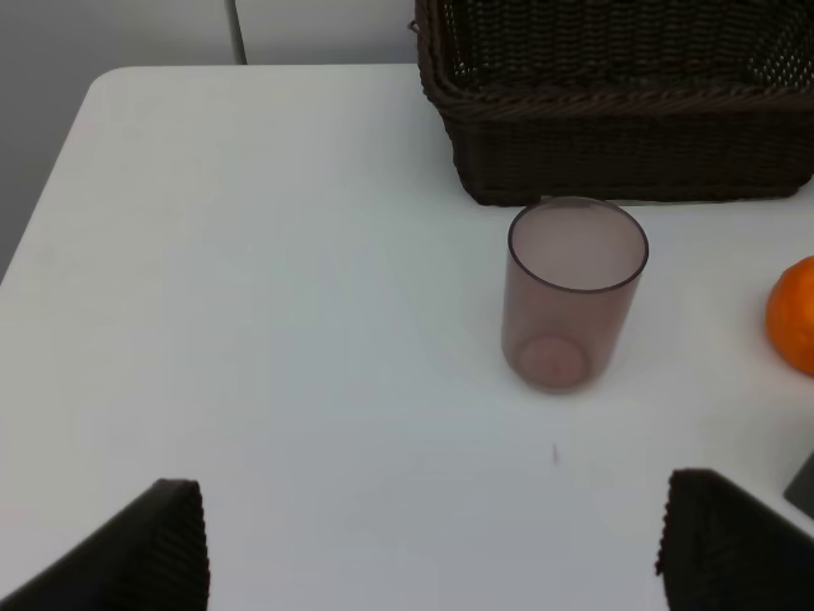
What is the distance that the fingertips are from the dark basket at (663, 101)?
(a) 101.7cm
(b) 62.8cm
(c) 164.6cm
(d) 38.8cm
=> (d)
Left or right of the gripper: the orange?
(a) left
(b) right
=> (b)
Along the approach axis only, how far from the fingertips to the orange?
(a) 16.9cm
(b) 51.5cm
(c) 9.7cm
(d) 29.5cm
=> (d)
